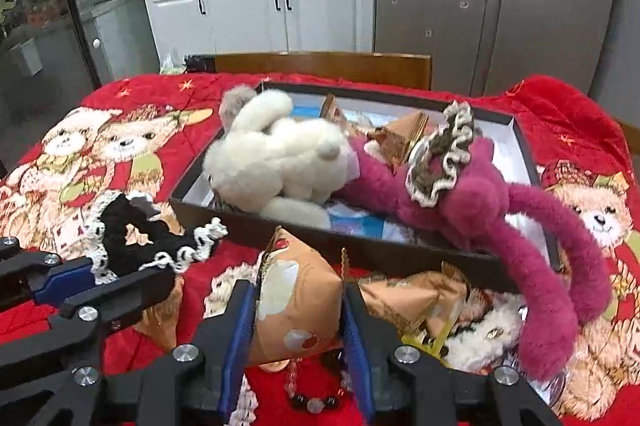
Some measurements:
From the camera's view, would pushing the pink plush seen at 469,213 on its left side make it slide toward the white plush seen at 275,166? No.
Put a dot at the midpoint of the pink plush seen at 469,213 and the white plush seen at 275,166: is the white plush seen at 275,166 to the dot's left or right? Left.
